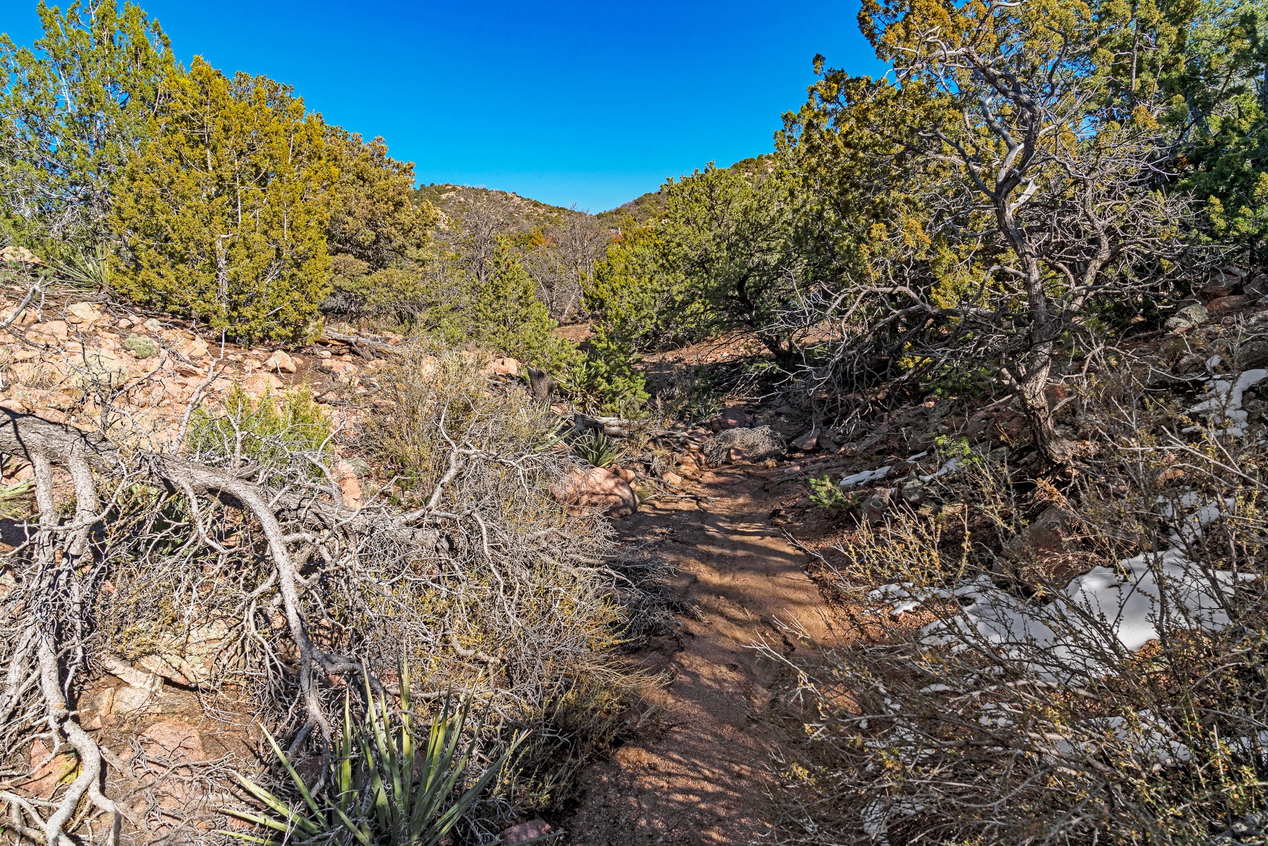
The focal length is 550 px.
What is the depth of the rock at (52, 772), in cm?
257.4
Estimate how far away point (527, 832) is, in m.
2.98
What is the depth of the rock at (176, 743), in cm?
297.2
